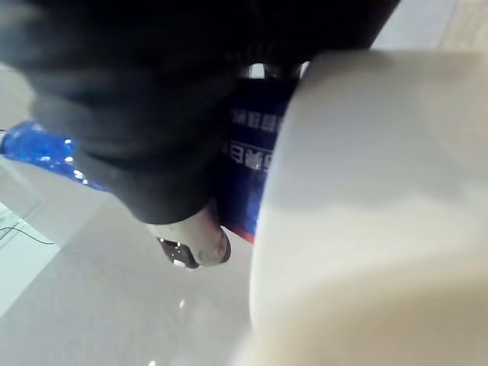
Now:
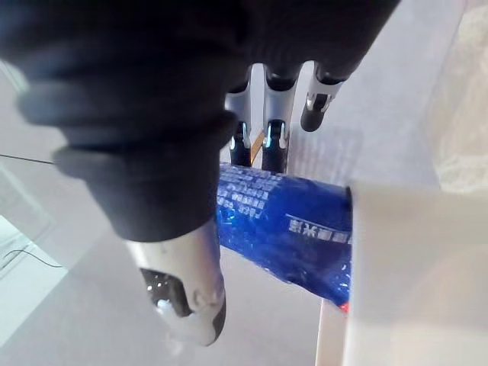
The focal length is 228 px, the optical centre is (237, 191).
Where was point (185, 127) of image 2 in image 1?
on the gripper
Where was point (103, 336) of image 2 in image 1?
[91, 312]
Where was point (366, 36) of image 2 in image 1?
on the gripper
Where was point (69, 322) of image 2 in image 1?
[57, 298]
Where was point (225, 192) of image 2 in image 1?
hidden
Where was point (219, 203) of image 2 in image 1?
hidden
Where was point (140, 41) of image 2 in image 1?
on the gripper
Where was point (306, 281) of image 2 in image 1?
on the gripper
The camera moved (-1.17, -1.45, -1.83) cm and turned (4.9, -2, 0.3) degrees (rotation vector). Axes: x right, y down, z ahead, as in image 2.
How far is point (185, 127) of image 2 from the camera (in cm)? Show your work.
In image 1: it moves with the camera, so can't triangulate
Depth by eye ≈ 5.2 cm
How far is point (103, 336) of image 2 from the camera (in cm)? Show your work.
In image 1: (91, 312)
Lens distortion: small
Without the rotation = (91, 312) rotated by (-4.9, 2, -0.3) degrees = (96, 336)
Disparity in x = 96 - 103 = -7 px, too small to triangulate
Depth by eye ≈ 84.4 cm
